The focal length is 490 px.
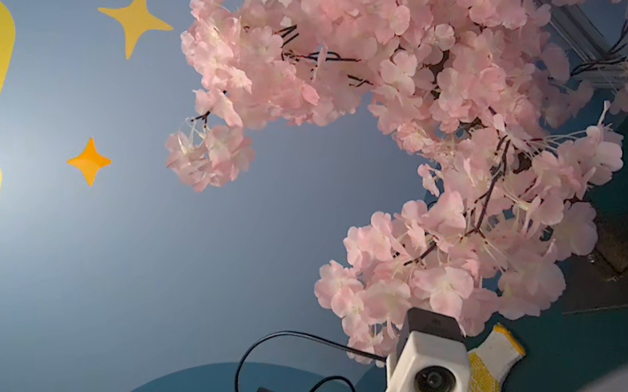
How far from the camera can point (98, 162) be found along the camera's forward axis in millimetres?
750

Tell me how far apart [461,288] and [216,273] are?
1.796ft

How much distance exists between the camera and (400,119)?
0.524 metres

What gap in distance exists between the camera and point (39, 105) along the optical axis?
725 millimetres

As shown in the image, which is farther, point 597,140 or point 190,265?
point 190,265

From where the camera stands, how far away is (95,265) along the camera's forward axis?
77.6cm

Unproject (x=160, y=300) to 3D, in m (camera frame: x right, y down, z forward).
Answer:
(-0.240, 0.151, 0.800)

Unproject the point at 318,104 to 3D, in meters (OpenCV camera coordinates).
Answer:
(0.007, -0.087, 0.488)

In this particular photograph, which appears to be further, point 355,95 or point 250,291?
point 250,291

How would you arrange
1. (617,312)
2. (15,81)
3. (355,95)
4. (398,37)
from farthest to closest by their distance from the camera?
(15,81) → (617,312) → (355,95) → (398,37)

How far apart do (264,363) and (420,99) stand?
20.75 inches

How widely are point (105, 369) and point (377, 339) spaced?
57.3 cm

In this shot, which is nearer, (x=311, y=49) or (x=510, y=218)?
(x=510, y=218)

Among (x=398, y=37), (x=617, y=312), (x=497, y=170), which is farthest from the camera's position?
(x=617, y=312)

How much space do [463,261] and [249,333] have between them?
55.3 cm

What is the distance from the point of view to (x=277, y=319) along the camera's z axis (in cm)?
83.4

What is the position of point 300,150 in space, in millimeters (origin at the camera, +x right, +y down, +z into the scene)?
(-17, -71, 790)

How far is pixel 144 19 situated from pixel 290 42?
0.340 metres

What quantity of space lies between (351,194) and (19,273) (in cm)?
51.5

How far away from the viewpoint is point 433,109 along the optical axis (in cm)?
49.3

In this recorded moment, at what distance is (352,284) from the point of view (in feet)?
1.373

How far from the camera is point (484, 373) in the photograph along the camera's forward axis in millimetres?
714

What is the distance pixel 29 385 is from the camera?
0.795m
